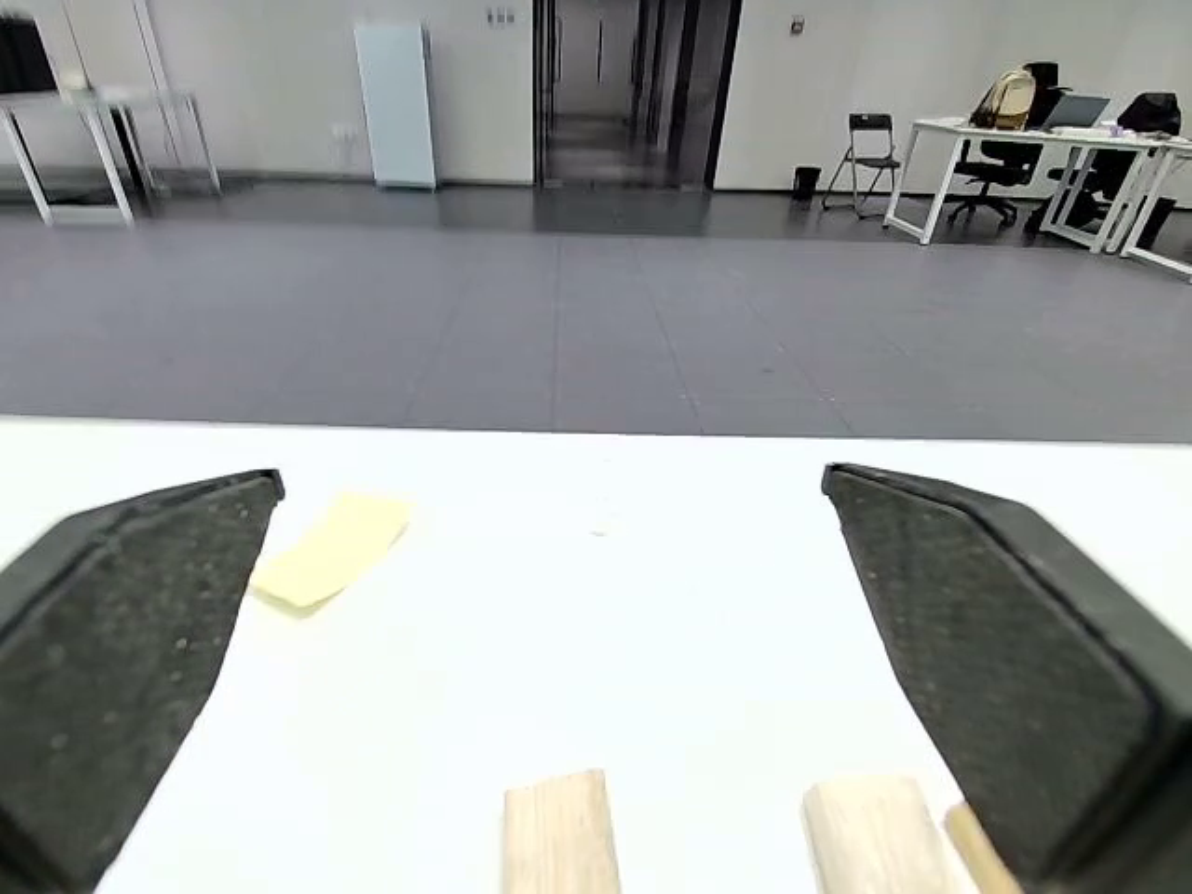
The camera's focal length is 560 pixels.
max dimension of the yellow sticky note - 8.6 centimeters
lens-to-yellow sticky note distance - 33.1 centimeters
